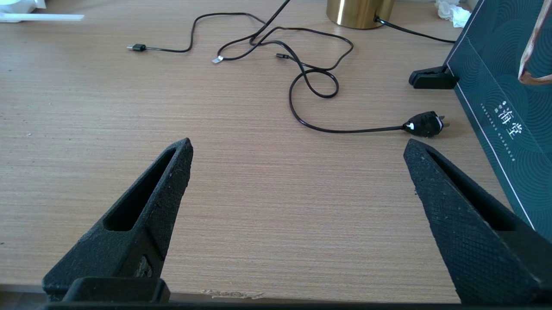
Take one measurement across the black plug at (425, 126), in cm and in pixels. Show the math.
Real size ≈ 3.1 cm
Endpoints: (420, 113), (430, 137)
Size in pixels = √((430 − 420)² + (137 − 113)²) = 26 px
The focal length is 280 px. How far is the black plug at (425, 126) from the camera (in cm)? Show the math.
Distance from the camera = focal length × real size ÷ size in pixels = 280 × 3.1 ÷ 26 = 33.4 cm
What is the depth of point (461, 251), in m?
0.08
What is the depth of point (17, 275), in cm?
24.9
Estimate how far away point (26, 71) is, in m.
0.42
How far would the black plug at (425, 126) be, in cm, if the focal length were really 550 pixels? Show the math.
Distance from the camera = focal length × real size ÷ size in pixels = 550 × 3.1 ÷ 26 = 65.6 cm
